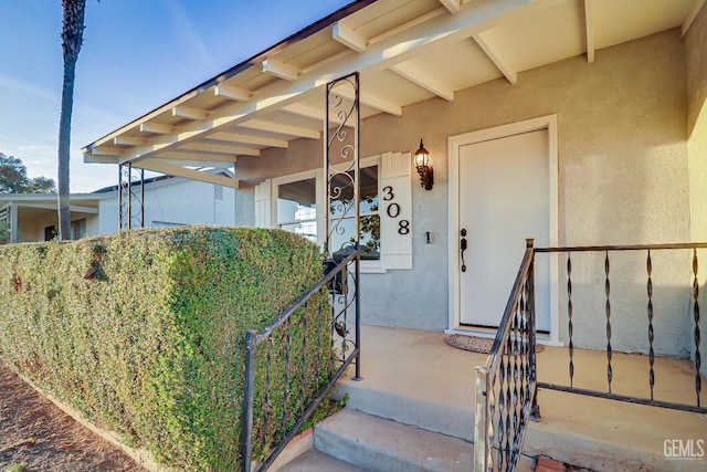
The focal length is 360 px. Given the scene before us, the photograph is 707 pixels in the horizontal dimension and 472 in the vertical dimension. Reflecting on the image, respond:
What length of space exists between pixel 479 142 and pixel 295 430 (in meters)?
3.20

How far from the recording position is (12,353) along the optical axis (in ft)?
11.1

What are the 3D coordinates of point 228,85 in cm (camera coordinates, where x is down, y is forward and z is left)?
(-137, 328, 115)

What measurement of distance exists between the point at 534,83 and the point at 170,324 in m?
3.63

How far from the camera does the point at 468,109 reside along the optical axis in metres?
3.82

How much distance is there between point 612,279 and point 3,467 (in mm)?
4507

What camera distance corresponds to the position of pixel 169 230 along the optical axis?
5.99 feet

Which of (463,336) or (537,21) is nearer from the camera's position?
(537,21)

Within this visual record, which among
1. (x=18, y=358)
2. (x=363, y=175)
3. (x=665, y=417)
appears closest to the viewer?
(x=665, y=417)

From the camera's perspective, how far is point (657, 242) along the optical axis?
287cm

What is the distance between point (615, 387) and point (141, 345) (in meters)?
2.84

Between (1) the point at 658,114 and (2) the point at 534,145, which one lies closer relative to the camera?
(1) the point at 658,114

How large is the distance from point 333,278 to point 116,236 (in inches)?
51.6

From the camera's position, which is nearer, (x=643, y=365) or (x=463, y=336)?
(x=643, y=365)

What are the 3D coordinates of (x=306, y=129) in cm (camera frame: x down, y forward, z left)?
(-145, 490, 64)

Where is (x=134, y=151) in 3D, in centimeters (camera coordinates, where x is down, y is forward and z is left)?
(-119, 510, 312)

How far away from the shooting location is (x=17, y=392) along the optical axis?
3.33 metres

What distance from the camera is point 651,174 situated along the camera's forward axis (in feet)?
9.49

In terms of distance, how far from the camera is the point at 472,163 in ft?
12.7

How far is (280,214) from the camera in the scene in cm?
580

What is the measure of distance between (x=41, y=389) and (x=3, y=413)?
0.27m

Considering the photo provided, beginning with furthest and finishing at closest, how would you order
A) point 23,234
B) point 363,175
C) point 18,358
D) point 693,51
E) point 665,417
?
point 23,234, point 363,175, point 18,358, point 693,51, point 665,417

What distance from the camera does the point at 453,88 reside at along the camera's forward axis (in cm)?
382
